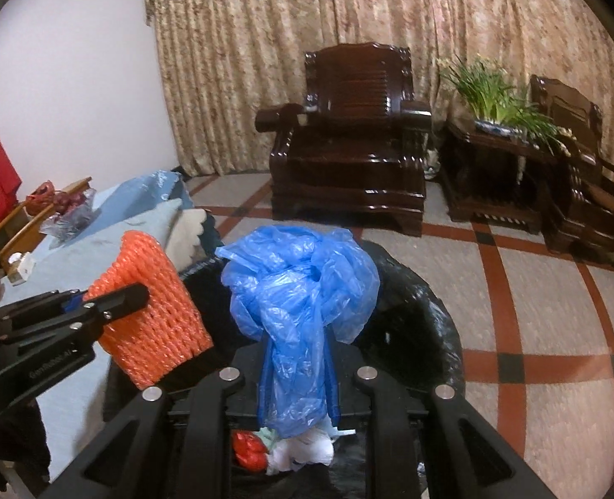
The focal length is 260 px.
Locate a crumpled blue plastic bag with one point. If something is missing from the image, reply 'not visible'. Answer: column 297, row 283
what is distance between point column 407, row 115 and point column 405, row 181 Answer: ~292 millimeters.
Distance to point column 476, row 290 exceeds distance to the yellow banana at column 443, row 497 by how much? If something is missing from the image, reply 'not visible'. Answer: not visible
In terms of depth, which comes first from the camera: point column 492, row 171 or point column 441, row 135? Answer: Point column 492, row 171.
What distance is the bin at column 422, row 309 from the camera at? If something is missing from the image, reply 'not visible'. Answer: ~219 millimeters.
